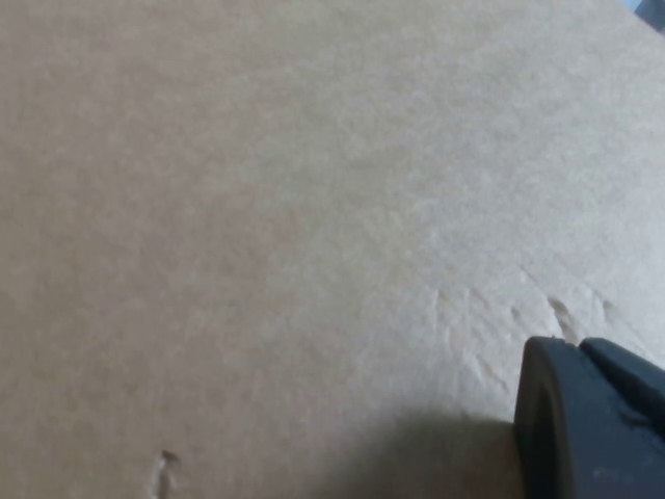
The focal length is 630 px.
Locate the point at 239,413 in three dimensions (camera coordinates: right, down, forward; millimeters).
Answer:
(-18, 29, 119)

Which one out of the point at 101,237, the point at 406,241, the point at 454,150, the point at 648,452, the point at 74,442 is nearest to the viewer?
the point at 648,452

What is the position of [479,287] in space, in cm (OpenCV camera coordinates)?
(3.5, 0.8, 15.2)

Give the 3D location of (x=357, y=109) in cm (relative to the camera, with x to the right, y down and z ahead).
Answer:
(0.7, -4.1, 17.9)

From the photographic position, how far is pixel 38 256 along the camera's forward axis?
12.6 cm

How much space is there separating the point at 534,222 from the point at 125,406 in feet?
0.37

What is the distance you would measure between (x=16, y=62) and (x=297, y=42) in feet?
0.25

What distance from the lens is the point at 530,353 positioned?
0.11m

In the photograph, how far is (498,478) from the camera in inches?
4.92

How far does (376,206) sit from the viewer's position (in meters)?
0.16

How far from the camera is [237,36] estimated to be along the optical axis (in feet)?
0.60

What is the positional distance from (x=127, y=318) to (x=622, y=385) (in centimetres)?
8.9

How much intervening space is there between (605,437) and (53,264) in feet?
0.34

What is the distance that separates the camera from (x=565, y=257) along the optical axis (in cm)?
16.6

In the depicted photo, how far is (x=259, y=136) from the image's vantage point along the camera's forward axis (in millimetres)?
162

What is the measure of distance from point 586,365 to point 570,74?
147mm

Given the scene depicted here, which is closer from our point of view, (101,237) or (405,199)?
(101,237)

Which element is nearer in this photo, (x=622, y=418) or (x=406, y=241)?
(x=622, y=418)

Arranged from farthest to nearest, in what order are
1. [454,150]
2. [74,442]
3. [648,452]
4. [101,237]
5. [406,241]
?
[454,150]
[406,241]
[101,237]
[74,442]
[648,452]

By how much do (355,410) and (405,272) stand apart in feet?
0.12

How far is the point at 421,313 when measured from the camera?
0.470ft

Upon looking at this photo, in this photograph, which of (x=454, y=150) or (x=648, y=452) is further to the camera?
(x=454, y=150)

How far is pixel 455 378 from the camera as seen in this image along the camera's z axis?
0.14 metres
